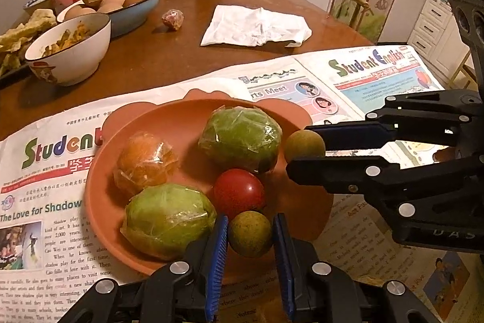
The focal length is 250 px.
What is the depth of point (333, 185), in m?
0.12
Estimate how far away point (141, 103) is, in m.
0.18
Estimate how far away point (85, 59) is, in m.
0.20
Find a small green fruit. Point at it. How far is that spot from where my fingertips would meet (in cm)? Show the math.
Where the fingertips would meet: at (248, 227), depth ≈ 13.1 cm
Small green fruit: at (250, 229), depth ≈ 11.2 cm
Forward = object depth − fingertip depth = 11.2 − 13.1 = -1.9 cm
Right of the fingertips ≈ 0.1 cm
Down from the fingertips ≈ -0.4 cm
Distance = √(forward² + right² + down²) = √((-1.9)² + 0.1² + (-0.4)²) = 1.9 cm
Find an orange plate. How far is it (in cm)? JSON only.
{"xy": [177, 121], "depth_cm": 18.2}
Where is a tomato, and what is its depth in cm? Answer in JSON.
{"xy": [239, 191], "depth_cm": 14.0}
